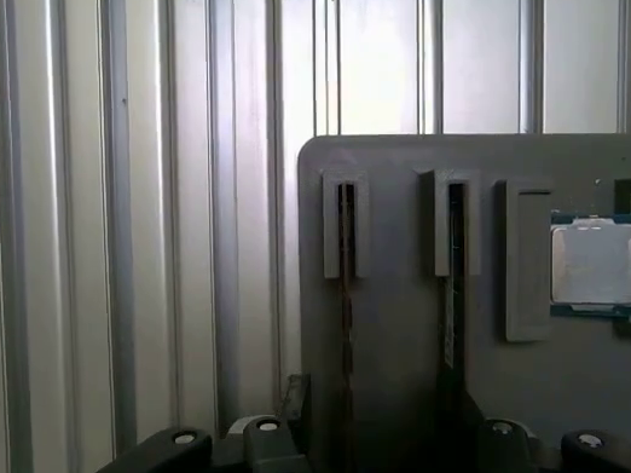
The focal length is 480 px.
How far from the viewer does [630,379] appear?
0.573 feet

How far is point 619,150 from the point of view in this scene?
6.75 inches

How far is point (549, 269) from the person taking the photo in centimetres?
16.6

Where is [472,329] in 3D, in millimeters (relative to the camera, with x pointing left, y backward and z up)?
(-58, -174, -35)

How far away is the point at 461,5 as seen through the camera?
0.18 metres

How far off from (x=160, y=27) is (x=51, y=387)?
14.3cm

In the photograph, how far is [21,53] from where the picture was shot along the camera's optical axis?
0.18 meters

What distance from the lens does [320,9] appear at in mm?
179

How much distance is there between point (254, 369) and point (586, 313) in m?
0.13

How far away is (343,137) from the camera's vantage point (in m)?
0.17

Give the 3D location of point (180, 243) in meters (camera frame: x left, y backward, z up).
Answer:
(0.051, -0.184, -0.003)

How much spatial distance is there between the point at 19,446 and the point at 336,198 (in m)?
0.16

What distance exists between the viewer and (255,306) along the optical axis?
0.604ft

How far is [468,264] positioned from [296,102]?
0.09 metres

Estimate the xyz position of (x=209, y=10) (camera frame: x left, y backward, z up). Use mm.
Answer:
(39, -180, 84)

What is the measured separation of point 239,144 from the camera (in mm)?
182

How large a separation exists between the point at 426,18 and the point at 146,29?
0.10 metres

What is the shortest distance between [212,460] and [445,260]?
9.3 centimetres
